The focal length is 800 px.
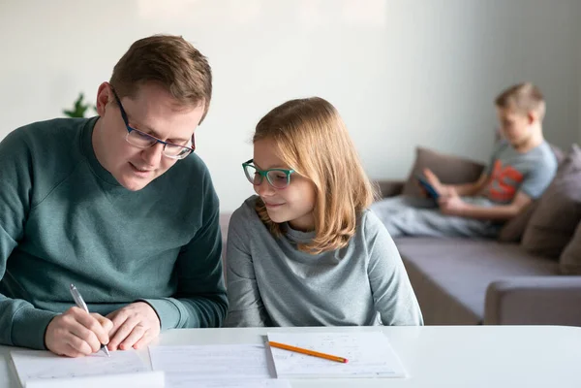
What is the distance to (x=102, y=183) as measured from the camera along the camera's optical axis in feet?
5.28

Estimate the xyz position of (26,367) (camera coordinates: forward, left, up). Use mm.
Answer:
(1328, 436, -286)

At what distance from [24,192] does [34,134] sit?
0.13 m

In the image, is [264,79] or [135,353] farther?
[264,79]

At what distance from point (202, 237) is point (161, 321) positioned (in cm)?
27

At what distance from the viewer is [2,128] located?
4.66 meters

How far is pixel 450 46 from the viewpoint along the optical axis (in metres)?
4.91

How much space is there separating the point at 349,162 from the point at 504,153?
2.32 meters

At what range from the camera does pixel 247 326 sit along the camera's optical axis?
1.75m

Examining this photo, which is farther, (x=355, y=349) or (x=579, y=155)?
(x=579, y=155)

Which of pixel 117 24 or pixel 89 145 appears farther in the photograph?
pixel 117 24

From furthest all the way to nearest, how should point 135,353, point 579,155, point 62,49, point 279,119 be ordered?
point 62,49
point 579,155
point 279,119
point 135,353

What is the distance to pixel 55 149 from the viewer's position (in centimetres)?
160

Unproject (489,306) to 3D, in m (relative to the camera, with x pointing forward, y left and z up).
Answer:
(2.49, -0.62, -0.35)

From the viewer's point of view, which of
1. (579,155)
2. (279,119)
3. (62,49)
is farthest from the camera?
(62,49)

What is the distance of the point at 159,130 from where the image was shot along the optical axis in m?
1.47

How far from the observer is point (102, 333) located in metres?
1.37

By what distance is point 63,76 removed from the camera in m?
4.68

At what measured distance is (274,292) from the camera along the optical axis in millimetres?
1771

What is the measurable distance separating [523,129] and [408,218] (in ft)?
2.25

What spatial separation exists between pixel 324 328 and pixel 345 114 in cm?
347

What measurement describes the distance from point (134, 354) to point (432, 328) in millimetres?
592

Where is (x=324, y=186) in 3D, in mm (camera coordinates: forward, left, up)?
(1744, -75, 16)
